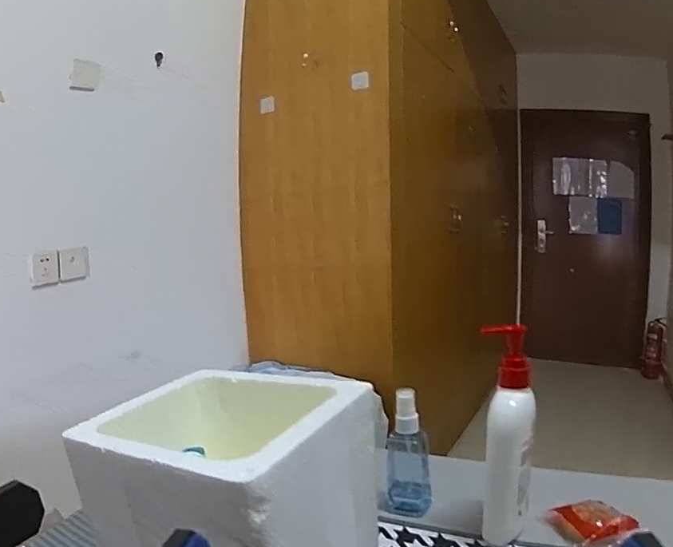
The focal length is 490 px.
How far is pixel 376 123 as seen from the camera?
150.7 cm

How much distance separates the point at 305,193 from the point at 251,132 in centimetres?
34.0

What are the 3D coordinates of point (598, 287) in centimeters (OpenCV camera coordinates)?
(200.2, 3.4, 341.5)

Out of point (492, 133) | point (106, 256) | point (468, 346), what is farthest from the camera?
point (492, 133)

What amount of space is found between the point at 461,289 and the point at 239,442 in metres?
1.943

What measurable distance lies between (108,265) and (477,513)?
119.8cm

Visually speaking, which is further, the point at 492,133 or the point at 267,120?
the point at 492,133

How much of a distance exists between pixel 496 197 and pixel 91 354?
246.5cm

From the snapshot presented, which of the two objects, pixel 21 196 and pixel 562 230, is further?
pixel 562 230

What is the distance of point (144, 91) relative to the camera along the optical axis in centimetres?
137.3

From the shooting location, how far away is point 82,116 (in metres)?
1.190

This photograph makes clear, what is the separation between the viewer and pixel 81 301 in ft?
3.959

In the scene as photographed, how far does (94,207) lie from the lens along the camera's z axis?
4.092 ft

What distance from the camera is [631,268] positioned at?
3.278 meters

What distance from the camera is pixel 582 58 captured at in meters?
3.358

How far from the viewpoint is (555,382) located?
3.061 meters

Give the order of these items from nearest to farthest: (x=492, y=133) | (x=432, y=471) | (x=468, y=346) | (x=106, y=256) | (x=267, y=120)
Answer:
(x=432, y=471) < (x=106, y=256) < (x=267, y=120) < (x=468, y=346) < (x=492, y=133)

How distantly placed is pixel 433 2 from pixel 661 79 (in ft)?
8.061

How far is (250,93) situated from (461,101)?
103.1cm

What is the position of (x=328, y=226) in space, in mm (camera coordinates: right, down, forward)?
(-28, -156, 1618)

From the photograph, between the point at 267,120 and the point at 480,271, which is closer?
the point at 267,120

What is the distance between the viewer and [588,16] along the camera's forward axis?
2685 mm

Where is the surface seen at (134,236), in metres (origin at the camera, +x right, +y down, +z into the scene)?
(-0.598, -0.134, 1.374)
